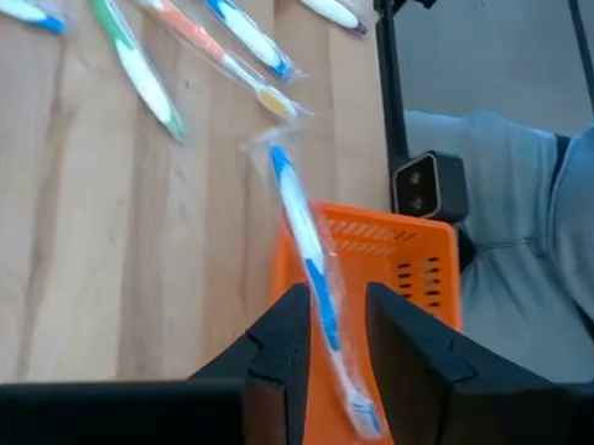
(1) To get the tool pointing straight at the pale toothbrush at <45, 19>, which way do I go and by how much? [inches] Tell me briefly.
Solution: The move is 6.5 inches to the left and 3.6 inches up.
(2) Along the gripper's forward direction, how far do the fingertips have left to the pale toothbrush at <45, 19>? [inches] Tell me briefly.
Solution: The pale toothbrush at <45, 19>: 6.8 inches.
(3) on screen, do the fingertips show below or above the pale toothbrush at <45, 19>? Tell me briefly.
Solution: The fingertips appear below the pale toothbrush at <45, 19> in the photo.
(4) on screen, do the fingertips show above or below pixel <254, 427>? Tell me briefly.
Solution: In the picture, the fingertips are above pixel <254, 427>.
